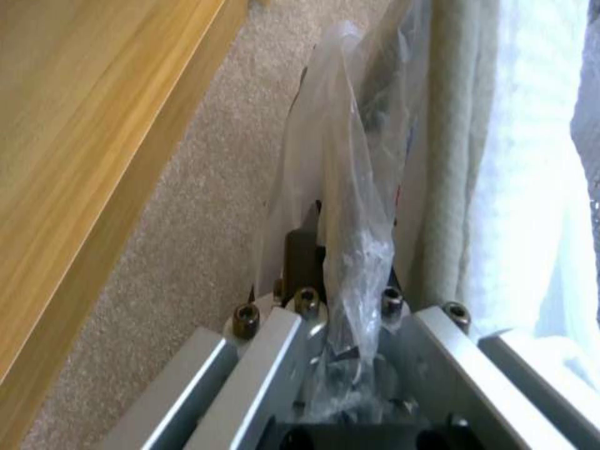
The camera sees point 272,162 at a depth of 17.4 inches.
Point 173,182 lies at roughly 15.4 inches from the camera.
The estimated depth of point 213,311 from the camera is 14.1 inches.
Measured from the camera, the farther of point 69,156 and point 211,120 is point 211,120.
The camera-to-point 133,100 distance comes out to 12.1 inches.
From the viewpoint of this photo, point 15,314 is 9.0 inches away.
